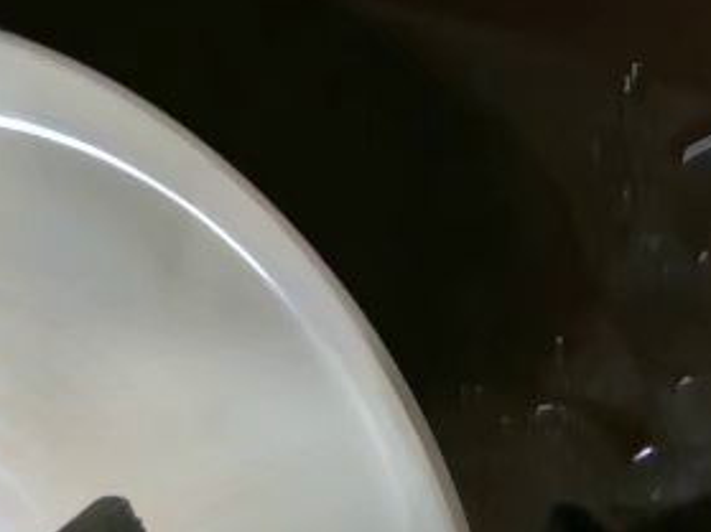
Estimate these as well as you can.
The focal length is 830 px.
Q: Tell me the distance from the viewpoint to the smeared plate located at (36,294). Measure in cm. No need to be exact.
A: roughly 13 centimeters
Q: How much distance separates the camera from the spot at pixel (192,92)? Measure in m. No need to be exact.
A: roughly 0.12 meters
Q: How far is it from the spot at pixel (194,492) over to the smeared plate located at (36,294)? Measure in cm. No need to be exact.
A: roughly 4 centimeters
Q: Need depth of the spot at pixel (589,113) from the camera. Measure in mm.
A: roughly 110 millimeters
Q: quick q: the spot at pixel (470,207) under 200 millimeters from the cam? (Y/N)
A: Y
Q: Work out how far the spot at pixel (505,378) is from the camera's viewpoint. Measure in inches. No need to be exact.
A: roughly 5 inches
